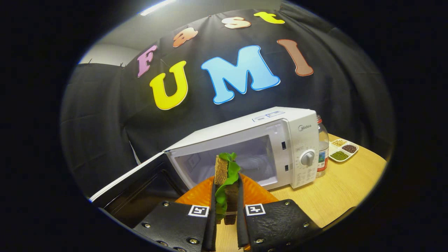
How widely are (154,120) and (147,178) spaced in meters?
0.596

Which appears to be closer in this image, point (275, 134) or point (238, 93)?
point (275, 134)

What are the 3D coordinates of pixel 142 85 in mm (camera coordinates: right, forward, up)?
(-652, 634, 396)

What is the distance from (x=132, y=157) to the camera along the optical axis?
709 millimetres

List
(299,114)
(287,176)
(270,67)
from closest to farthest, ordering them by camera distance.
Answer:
(299,114) < (287,176) < (270,67)

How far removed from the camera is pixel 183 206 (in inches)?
2.40

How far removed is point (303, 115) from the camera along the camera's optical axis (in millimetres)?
188

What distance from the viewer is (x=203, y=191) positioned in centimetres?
9.7

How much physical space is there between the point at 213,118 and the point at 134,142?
0.748 metres

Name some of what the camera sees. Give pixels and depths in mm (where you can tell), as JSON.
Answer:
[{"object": "light wooden table", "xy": [336, 189]}, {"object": "ribbed orange plate", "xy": [256, 194], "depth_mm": 87}, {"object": "clear bottle", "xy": [323, 146]}, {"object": "white boxy microwave", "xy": [244, 146]}]

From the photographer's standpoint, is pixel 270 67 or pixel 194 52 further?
pixel 194 52

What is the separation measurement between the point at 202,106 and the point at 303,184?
1.941 ft

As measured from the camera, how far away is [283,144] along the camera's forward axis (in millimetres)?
227

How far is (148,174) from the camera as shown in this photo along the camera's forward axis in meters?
0.188

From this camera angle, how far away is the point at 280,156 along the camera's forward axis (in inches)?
9.36

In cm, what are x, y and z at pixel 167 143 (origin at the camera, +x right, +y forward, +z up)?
(-38.6, 67.1, -9.5)

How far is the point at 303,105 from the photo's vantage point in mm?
483

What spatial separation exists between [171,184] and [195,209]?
0.251 m
